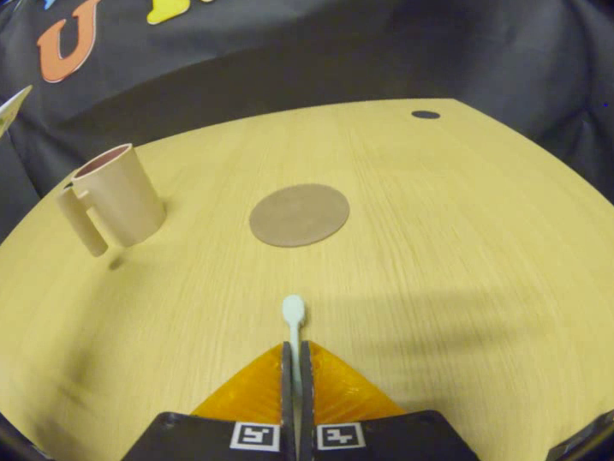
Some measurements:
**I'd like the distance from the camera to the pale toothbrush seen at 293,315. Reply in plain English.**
5.7 inches or so.

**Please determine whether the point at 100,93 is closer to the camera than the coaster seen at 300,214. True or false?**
false

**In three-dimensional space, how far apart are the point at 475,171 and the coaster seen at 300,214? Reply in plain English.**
approx 7.8 inches

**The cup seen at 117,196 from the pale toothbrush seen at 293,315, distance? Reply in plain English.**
Estimated: 7.2 inches.

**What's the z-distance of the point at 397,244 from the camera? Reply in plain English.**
It's about 7.4 inches away.

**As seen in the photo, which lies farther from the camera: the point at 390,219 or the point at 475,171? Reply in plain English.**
I'd go with the point at 475,171.

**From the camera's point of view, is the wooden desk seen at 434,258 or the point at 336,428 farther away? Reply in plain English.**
My answer is the wooden desk seen at 434,258.

